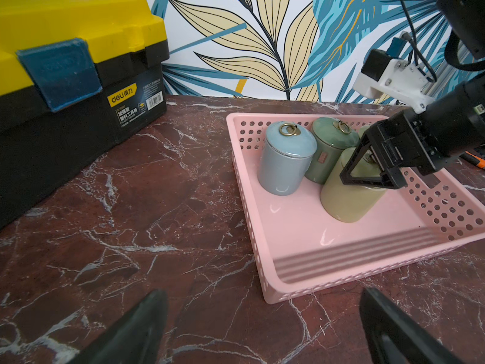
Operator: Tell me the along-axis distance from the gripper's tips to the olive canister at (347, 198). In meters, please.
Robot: Roughly 0.196 m.
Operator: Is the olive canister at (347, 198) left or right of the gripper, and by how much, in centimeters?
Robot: Should be 12.5 cm right.
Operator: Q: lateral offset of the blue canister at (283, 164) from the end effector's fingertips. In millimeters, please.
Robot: Should be 30 mm right.
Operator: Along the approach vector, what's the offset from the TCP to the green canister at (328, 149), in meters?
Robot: It's 0.248 m.
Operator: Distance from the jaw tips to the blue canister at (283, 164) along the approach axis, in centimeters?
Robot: It's 20.9 cm.
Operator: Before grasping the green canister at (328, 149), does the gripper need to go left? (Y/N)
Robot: N
